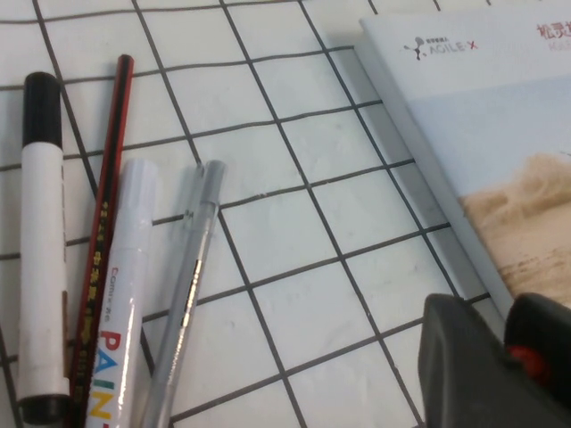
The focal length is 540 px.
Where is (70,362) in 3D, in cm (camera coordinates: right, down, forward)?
(-7.5, 5.0, 19.4)

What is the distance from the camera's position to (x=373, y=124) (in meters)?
0.291

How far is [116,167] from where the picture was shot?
0.763 ft

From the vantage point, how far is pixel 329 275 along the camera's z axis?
0.242 meters

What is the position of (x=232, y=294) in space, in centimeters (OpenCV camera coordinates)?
(-2.0, 3.1, 22.6)

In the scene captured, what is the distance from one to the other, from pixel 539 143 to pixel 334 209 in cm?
12.5

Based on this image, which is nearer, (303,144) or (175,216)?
(175,216)

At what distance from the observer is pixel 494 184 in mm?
272

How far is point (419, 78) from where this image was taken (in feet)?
0.955

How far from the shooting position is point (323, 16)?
12.52 inches

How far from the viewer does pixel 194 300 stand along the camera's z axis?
0.215m

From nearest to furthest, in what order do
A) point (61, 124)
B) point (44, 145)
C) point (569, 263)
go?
point (44, 145), point (61, 124), point (569, 263)

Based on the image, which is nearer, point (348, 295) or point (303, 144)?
point (348, 295)

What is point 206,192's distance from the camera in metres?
0.237

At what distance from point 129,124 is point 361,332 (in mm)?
140

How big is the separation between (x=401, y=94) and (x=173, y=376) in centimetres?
18.2

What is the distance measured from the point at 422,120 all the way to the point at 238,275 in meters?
0.127

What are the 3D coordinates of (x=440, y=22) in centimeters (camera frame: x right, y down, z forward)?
(9.3, -11.6, 31.7)

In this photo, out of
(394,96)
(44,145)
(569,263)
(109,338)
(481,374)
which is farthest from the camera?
(394,96)

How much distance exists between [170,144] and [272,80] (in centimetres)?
7.0

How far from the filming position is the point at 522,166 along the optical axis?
0.928 ft

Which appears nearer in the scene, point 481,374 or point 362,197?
point 481,374

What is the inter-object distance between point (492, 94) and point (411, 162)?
0.064m
